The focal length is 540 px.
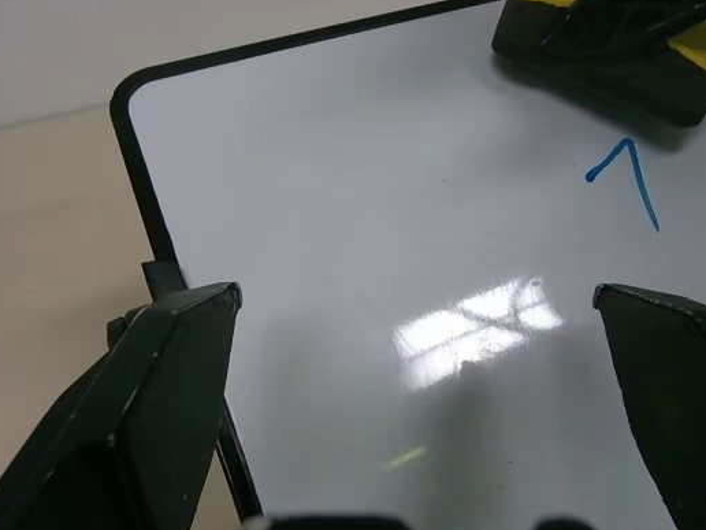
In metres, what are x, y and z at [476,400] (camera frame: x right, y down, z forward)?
(0.031, 0.033, 0.132)

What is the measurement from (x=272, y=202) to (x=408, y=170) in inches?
1.61

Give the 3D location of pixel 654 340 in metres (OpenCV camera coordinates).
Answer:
(0.048, 0.012, 0.084)

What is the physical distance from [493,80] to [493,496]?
127mm

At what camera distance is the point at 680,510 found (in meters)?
0.077

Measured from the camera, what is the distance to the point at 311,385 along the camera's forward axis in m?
0.132

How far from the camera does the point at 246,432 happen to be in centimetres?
12.5

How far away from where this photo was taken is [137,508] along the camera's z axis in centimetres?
6.8

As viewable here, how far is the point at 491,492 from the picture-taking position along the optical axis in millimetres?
123

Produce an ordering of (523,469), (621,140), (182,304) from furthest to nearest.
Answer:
(621,140), (523,469), (182,304)

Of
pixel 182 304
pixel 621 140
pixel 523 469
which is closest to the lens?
pixel 182 304

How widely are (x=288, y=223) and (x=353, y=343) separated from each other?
3.8cm

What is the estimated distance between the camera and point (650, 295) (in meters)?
0.092

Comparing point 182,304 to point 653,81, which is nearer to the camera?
point 182,304

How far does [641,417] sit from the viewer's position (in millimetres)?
89

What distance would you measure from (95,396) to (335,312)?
0.080 metres

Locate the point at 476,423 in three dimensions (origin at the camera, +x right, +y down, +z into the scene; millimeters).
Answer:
(30, 38, 130)

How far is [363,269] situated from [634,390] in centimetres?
7.5

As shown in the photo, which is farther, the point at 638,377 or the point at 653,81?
the point at 653,81

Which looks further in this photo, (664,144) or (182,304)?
(664,144)

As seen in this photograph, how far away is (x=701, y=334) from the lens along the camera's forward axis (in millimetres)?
72

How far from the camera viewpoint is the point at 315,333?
138 mm

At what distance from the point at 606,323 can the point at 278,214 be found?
0.288 ft
